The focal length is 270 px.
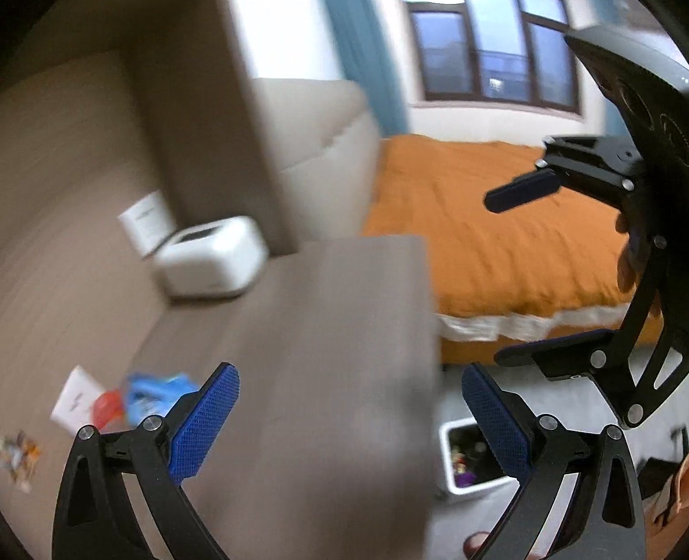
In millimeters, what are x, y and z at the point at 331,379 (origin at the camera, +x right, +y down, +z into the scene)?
(-13, 98, 258)

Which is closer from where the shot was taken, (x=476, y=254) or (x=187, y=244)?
(x=187, y=244)

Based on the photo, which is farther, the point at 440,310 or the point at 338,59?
the point at 338,59

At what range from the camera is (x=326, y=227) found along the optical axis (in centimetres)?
66.0

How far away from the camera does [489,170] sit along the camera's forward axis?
125.7 cm

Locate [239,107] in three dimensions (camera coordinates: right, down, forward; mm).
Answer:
(-144, -240, 304)

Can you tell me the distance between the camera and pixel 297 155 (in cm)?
57.6

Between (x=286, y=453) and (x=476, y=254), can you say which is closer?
(x=286, y=453)

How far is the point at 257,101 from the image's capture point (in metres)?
0.309

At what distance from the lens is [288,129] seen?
1.815 ft

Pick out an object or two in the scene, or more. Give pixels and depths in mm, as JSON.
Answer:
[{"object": "white trash bin", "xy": [470, 457], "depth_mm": 695}, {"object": "blue snack wrapper", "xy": [157, 392], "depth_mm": 202}, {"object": "orange cover", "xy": [502, 234], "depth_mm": 821}]

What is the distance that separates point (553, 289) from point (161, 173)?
3.228ft

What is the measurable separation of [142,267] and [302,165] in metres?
0.408

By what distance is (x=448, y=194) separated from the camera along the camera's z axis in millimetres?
1091

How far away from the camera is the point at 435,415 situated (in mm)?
208

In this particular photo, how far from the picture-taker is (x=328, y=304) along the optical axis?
1.133 ft

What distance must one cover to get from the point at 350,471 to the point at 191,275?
13.65 inches

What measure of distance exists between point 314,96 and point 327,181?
35.8 centimetres
